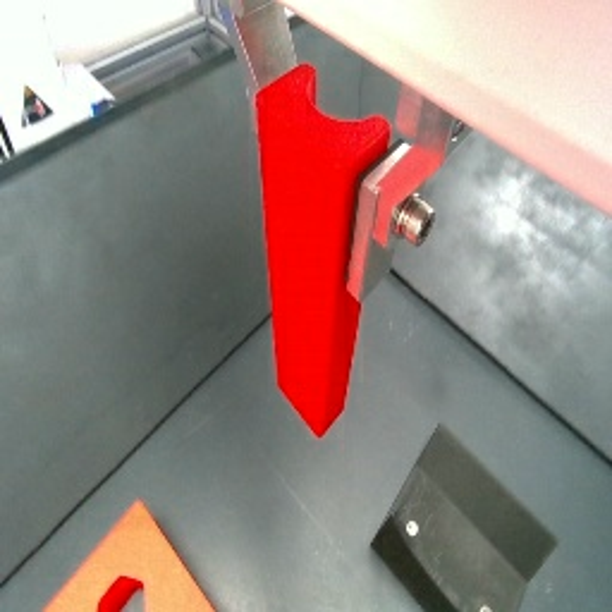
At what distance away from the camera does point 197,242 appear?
0.395 meters

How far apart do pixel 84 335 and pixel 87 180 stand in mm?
105

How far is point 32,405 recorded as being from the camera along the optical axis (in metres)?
0.315

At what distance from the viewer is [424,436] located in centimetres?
39.9

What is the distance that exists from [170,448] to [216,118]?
264 millimetres

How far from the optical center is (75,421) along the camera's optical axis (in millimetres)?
334

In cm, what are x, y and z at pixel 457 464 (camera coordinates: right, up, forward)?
(15.3, -11.3, 35.9)

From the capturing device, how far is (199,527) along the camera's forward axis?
1.125ft

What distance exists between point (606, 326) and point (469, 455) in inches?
7.62

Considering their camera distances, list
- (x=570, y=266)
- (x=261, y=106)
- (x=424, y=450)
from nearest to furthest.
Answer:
(x=261, y=106) → (x=424, y=450) → (x=570, y=266)

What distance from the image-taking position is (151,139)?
0.364 metres

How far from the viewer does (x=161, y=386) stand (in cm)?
37.8

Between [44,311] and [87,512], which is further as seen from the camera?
[87,512]

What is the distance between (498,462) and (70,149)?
0.474 metres

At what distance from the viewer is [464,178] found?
460 millimetres

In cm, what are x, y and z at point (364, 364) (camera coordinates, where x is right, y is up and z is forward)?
(7.6, -4.9, 43.6)

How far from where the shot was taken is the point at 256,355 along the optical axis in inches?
17.00

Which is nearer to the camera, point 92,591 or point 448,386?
point 92,591

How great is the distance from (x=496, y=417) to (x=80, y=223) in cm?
44.9

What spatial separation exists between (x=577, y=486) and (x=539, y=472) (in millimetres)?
39

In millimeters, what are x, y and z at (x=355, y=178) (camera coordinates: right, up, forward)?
(17, 30, 116)

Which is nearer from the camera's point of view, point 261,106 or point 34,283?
point 261,106

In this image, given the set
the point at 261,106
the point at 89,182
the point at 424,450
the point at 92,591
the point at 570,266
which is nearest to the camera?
the point at 261,106
